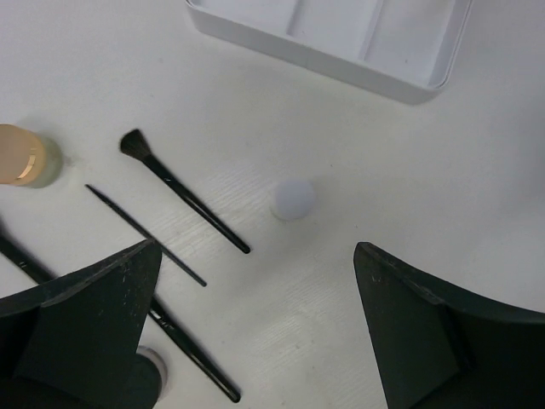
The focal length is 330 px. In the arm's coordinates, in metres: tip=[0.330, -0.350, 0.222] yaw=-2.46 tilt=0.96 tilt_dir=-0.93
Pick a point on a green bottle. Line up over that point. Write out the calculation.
Green bottle: at (293, 198)
Spot straight below the gripper: (252, 241)
Error right in the image ≈ 0.039 m
Error up in the image ≈ 0.042 m
Image right, in the arm's axes = (cos(yaw), sin(yaw)) = (cos(-2.46), sin(-2.46)) = (-0.777, -0.630)
Image up, in the arm's axes = (-sin(yaw), cos(yaw)) = (0.630, -0.777)
Move = error right × image right + error up × image up = 0.039 × (-0.777, -0.630) + 0.042 × (0.630, -0.777) = (-0.004, -0.057) m
New position = tip + move = (0.330, -0.350) + (-0.004, -0.057) = (0.326, -0.407) m
Length of the move = √((-0.004)² + (-0.057)²) = 0.057 m
Lined up already (within 0.02 m)? 0.057 ≥ 0.02, so no
